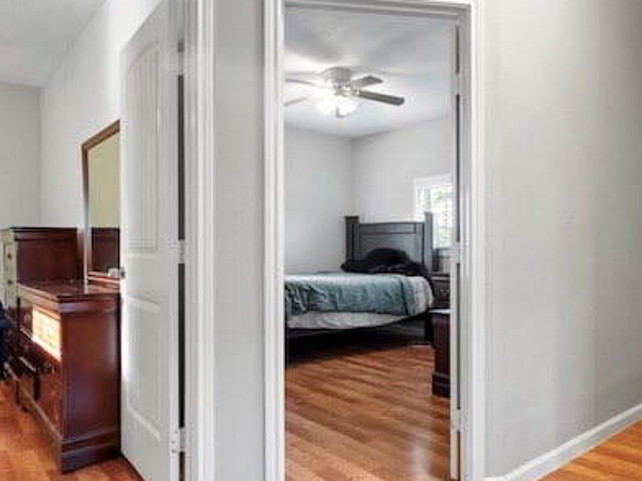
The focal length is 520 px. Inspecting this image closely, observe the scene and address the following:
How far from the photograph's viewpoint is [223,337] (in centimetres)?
190

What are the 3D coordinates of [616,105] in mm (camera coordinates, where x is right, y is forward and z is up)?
(1624, 2704, 742)

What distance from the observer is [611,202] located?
8.62 ft

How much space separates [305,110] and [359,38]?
7.13ft

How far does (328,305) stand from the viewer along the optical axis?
15.6 ft

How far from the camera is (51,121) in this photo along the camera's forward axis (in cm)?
522

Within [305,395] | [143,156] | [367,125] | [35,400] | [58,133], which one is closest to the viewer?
[143,156]

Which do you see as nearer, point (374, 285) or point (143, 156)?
point (143, 156)

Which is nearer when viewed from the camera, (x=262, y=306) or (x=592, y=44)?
(x=262, y=306)

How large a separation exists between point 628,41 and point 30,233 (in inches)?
159

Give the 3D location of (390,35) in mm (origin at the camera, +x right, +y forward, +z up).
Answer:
(529, 3856, 1520)

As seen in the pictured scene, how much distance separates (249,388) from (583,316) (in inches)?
64.5

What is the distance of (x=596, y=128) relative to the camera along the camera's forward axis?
8.37 ft

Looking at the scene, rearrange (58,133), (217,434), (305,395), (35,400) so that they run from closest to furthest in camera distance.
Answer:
(217,434)
(35,400)
(305,395)
(58,133)

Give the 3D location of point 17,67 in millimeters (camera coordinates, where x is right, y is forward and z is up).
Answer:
(-2743, 5126, 1570)

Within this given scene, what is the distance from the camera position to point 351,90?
469 centimetres

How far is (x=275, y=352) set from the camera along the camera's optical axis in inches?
76.6

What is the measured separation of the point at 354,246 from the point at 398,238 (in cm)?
88

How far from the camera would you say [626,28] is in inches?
110

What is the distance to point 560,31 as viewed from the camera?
2.35m

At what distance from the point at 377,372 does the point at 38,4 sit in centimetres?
364

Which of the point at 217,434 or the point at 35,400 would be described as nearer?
the point at 217,434

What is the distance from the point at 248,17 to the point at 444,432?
2241 mm
